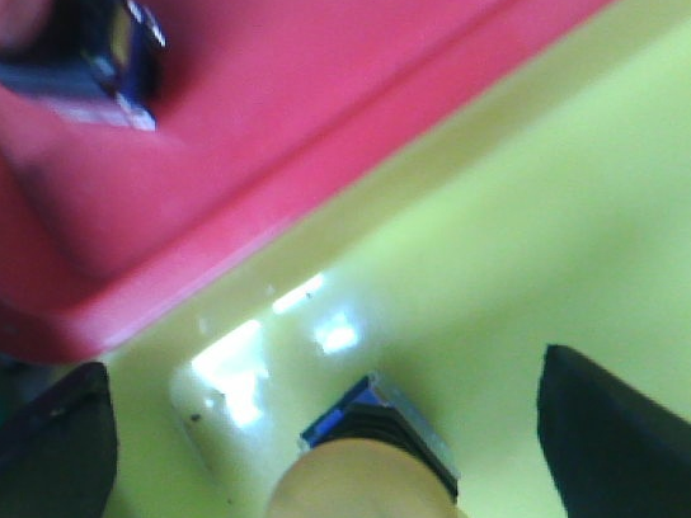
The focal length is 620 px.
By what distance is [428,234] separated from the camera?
0.635 feet

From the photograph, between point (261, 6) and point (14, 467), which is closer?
point (14, 467)

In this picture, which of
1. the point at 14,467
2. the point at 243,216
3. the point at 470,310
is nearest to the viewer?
the point at 14,467

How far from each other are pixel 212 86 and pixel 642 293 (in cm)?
14.7

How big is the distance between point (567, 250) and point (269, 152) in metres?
0.096

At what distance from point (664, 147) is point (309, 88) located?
0.109 m

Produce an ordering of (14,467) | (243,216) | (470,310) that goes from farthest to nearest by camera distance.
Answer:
1. (470,310)
2. (243,216)
3. (14,467)

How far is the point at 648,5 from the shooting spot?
0.579ft

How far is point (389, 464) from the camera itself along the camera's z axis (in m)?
0.120

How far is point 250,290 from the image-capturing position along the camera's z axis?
18.5 centimetres

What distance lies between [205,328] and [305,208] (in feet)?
0.167

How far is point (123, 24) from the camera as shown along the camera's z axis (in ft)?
0.543

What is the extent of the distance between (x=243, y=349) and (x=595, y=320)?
0.349 feet

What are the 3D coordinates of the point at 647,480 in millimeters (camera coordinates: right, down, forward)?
(39, 29, 85)

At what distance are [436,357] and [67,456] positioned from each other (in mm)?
120

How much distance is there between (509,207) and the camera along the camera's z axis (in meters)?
0.192

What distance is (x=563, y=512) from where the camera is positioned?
189mm

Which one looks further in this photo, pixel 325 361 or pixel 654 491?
pixel 325 361

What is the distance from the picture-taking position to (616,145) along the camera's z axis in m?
0.190

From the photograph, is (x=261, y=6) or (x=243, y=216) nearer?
(x=243, y=216)

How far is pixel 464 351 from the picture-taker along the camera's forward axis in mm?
191

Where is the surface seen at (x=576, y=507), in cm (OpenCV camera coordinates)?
(3.8, 4.0, 10.7)

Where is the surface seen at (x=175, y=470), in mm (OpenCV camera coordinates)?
(-50, 62, 184)
